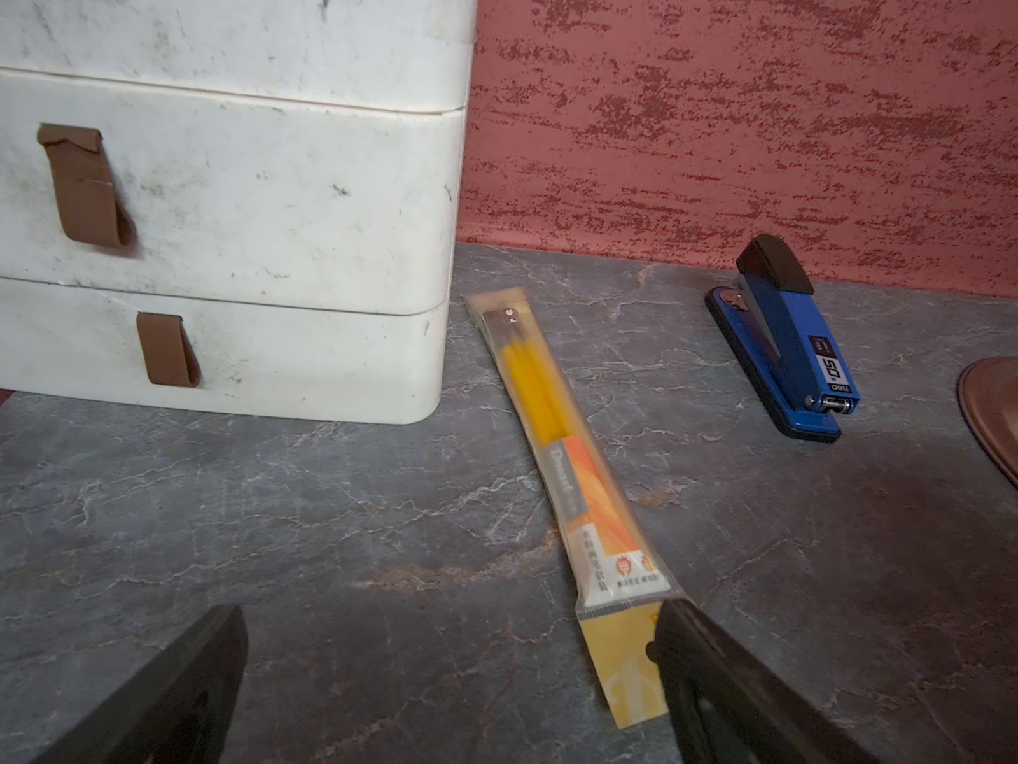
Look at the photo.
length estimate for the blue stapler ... 14.3 cm
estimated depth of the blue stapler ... 30.6 cm
